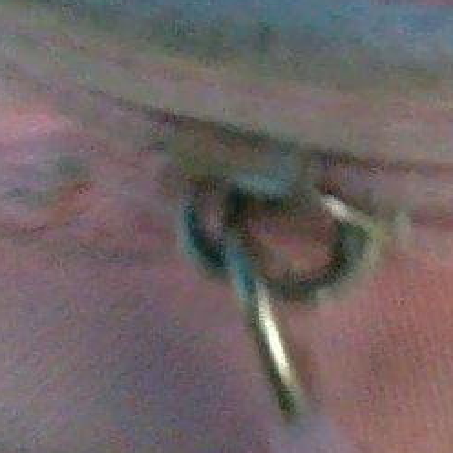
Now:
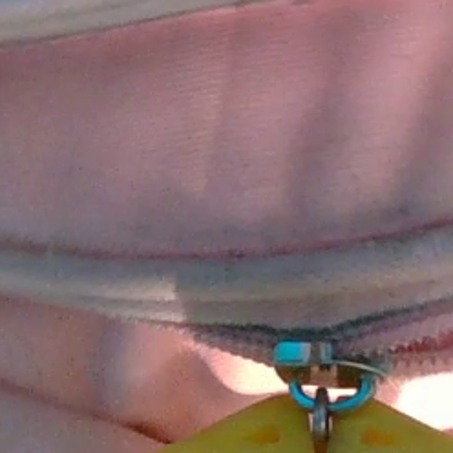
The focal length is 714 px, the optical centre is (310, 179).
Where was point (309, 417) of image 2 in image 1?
on the gripper
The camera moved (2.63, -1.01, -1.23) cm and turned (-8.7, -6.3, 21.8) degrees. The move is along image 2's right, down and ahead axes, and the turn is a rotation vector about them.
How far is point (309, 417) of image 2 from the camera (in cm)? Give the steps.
Same point in image 1: it moves with the camera, so can't triangulate
Depth by eye ≈ 8.4 cm
